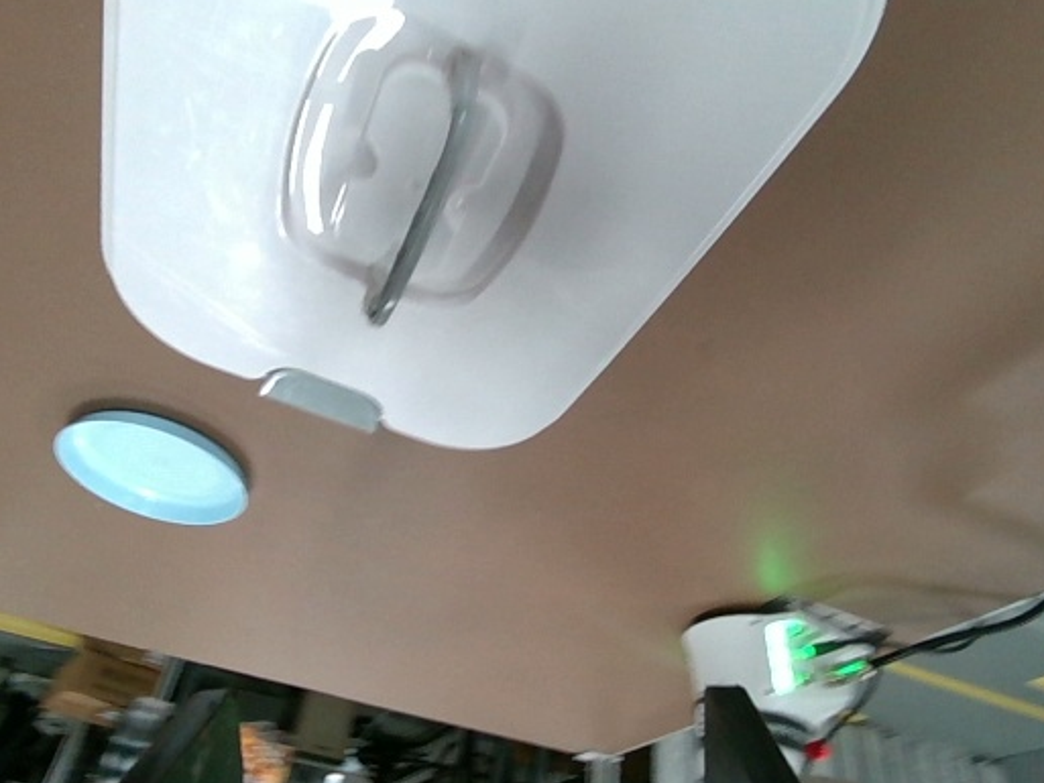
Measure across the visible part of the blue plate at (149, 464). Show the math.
Real span: about 18.8 cm
Edge pixels: (59, 435), (246, 497)
Span in pixels = sqrt((246 - 59)^2 + (497 - 435)^2) = 197 px
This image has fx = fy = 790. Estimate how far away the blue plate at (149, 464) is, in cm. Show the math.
Distance = focal length * real span / span in pixels = 790 * 18.8 / 197 = 75.4 cm
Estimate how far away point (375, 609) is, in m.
1.042
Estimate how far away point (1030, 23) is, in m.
0.383
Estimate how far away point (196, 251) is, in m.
0.353
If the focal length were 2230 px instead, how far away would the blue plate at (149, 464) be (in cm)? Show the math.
Distance = focal length * real span / span in pixels = 2230 * 18.8 / 197 = 212.8 cm
